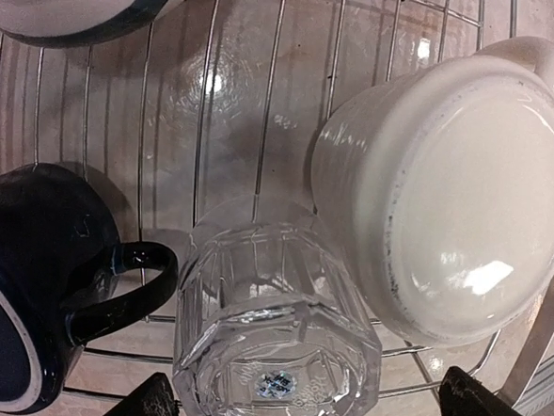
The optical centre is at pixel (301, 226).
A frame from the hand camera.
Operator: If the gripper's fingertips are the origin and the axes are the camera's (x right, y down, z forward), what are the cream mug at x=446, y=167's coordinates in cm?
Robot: 3.7, -6.6, -1.3
